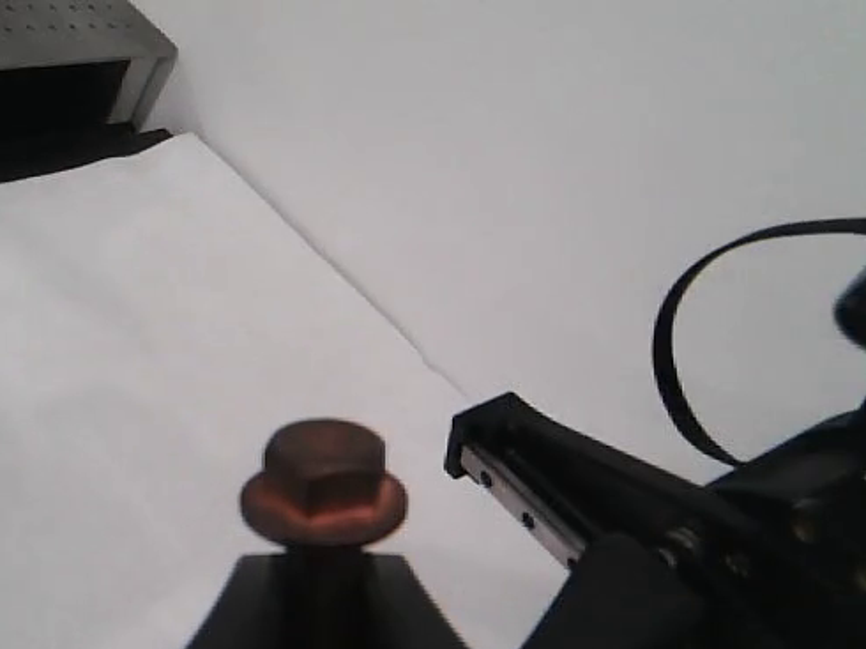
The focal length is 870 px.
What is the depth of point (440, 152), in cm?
72.6
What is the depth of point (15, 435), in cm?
51.2
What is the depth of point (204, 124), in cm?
83.1
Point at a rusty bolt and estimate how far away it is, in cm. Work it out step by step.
Position in the image: (322, 490)
Opposite edges: (323, 419), (323, 545)
Size in pixels = 545 − 419 = 126 px
True size ≈ 1.5 cm
Depth = focal length × true size / size in pixels = 870 × 1.5 / 126 = 10.4 cm
